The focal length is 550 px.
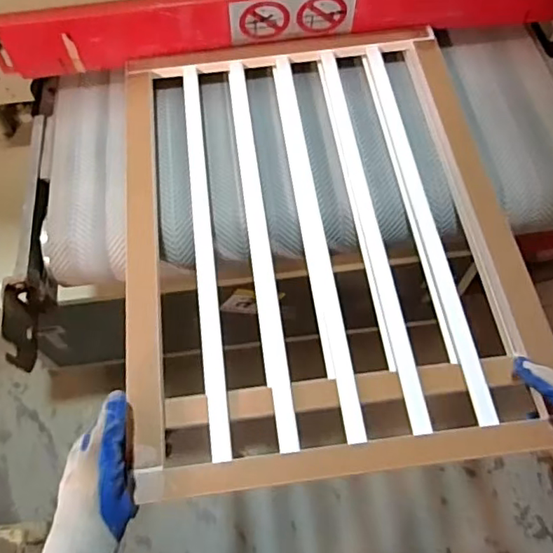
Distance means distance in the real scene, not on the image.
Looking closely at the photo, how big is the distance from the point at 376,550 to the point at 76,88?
1261mm

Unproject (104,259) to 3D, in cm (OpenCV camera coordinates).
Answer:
(-23.8, -2.4, 75.2)

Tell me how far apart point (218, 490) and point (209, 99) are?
0.550 meters

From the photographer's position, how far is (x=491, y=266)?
0.674 metres

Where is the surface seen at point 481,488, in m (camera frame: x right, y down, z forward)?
(0.530, 0.544, 1.492)

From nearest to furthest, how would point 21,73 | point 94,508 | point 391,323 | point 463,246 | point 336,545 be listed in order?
point 94,508 → point 391,323 → point 463,246 → point 21,73 → point 336,545

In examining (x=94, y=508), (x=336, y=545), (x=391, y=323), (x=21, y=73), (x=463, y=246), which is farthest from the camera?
(x=336, y=545)

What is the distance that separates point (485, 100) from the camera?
834 mm

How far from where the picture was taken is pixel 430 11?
0.836 meters

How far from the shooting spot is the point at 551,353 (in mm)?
611

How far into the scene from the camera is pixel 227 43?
817 millimetres

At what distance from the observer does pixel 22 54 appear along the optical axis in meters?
0.795

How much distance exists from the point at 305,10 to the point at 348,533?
123.2 centimetres

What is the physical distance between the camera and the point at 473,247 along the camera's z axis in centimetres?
71.4

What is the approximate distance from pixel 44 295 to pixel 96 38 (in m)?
0.381

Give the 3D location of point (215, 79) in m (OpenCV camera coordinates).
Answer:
(-0.094, -0.305, 0.830)

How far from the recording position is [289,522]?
146.0 cm

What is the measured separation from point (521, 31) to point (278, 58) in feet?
1.330

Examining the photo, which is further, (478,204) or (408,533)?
(408,533)

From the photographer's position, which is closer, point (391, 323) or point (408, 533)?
point (391, 323)

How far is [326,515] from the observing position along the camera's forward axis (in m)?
1.460

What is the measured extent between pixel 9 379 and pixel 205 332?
1.205 m

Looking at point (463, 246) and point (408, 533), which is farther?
point (408, 533)
